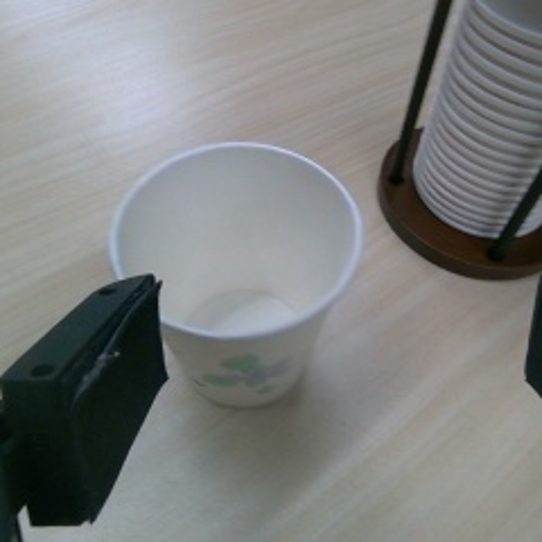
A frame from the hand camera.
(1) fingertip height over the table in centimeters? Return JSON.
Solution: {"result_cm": 9.7}
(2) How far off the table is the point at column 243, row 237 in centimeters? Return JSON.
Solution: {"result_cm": 3.5}
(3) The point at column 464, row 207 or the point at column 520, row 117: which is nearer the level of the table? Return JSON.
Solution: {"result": "point at column 464, row 207"}
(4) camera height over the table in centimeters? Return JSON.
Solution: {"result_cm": 19.4}
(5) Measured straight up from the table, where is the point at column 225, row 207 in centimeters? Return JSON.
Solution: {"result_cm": 5.2}
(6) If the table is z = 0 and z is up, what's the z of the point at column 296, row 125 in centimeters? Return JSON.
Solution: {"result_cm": 0.0}
